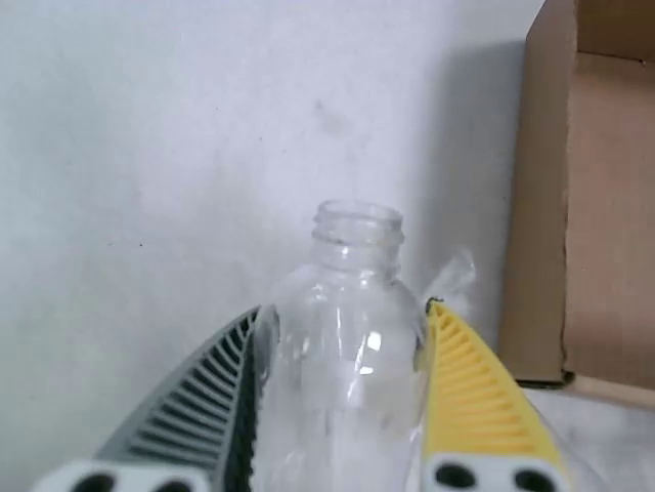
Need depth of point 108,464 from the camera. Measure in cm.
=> 7.5 cm
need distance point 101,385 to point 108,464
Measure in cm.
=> 13.0 cm
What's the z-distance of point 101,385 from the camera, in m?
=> 0.190 m
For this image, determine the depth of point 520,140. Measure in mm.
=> 215 mm
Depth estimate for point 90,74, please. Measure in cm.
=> 24.2 cm
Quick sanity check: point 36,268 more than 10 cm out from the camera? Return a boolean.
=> true
